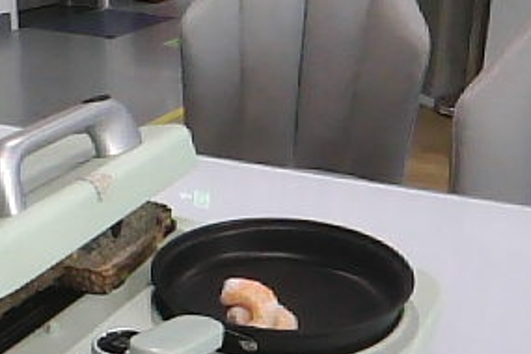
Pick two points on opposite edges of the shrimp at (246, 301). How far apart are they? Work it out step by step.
Physical span: about 3.8 cm
Edge pixels: (220, 299), (284, 306)
Apparent span = sqrt((284 - 220)^2 + (306 - 299)^2) = 64 px
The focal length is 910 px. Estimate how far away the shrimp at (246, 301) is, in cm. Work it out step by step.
Depth = focal length * physical span / apparent span = 910 * 3.8 / 64 = 54.0 cm
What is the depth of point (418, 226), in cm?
85.7
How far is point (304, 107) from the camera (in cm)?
188.2
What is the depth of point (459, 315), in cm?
69.1
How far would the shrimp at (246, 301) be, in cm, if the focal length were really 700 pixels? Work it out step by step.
Depth = focal length * physical span / apparent span = 700 * 3.8 / 64 = 41.6 cm
